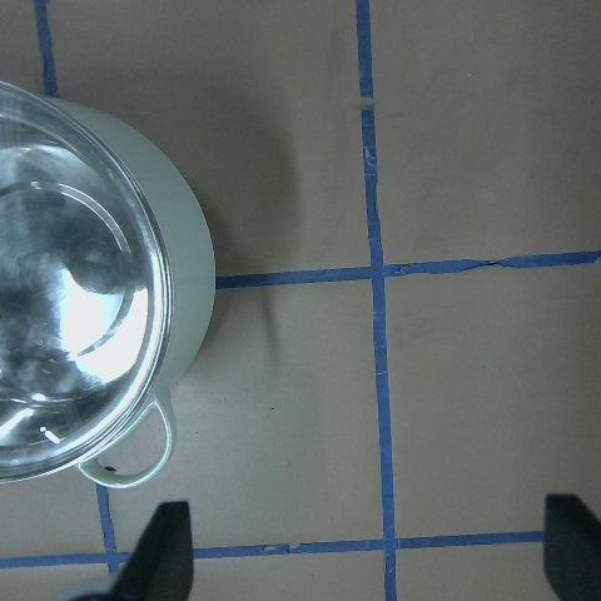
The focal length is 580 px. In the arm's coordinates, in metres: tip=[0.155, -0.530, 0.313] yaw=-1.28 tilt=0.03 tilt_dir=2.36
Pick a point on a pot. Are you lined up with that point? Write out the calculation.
Pot: pixel (65, 263)
Where the gripper would land: (348, 330)
Error right in the picture ≈ -0.209 m
Error up in the picture ≈ 0.059 m
Picture right, in the arm's axes = (cos(yaw), sin(yaw)) = (cos(-1.28), sin(-1.28)) = (0.287, -0.958)
Picture up, in the arm's axes = (-sin(yaw), cos(yaw)) = (0.958, 0.287)
Move = error right × picture right + error up × picture up = -0.209 × (0.287, -0.958) + 0.059 × (0.958, 0.287) = (-0.003, 0.217) m
Target = tip + move = (0.155, -0.530) + (-0.003, 0.217) = (0.152, -0.313) m
Length of the move = √((-0.003)² + 0.217²) = 0.217 m
Lined up (within 0.02 m)? 0.217 ≥ 0.02, so no
